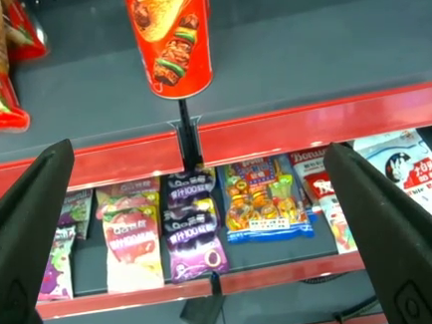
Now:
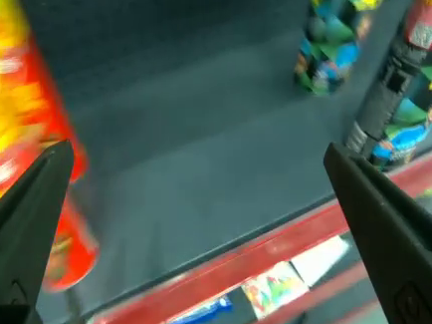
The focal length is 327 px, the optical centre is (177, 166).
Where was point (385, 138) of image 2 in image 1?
out of view
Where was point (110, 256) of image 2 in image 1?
[220, 84]
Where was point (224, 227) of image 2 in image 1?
[341, 77]
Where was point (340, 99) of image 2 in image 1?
out of view
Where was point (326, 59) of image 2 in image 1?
out of view
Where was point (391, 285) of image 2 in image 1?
on the gripper
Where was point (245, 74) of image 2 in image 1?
out of view
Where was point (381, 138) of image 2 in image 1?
out of view
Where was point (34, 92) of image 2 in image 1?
out of view
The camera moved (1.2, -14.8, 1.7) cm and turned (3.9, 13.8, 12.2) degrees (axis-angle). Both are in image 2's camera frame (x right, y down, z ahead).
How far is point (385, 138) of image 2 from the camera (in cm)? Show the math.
Match in image 1: out of view, so can't triangulate
Estimated depth ≈ 32.4 cm
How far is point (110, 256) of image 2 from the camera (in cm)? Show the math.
Match in image 1: (220, 84)
Lens distortion: small
With the camera's turn undone = (220, 84) rotated by (-3.9, -13.8, -12.2) degrees = (126, 108)
Disparity in y = 108 - 256 = -148 px
Pixels from centre = 108 - 166 = -58 px
Depth = (focal length · move down - pixels from centre · move ahead) / disparity = (327 · (-14.8) - (-58) · 1.7) / (-148) = (-4839.6 - (-98.6)) / (-148) = -4741 / (-148) = 32.0 cm
